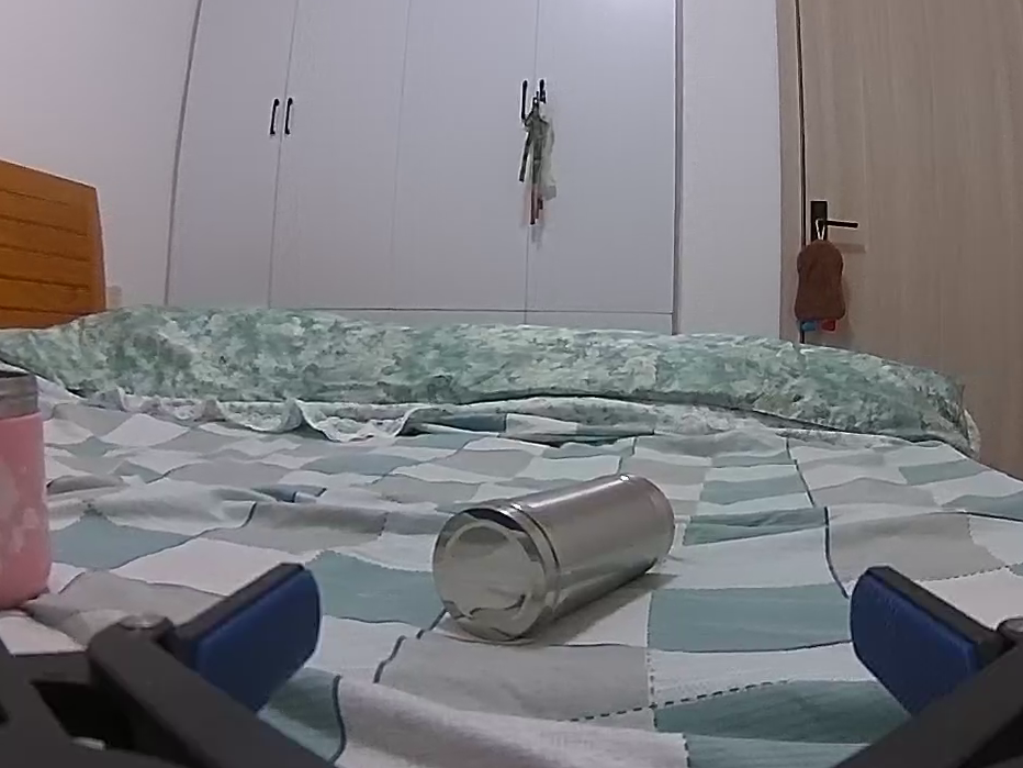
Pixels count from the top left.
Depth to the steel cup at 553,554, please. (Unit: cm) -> 35.7 centimetres.
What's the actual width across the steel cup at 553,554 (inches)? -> 2.4 inches.
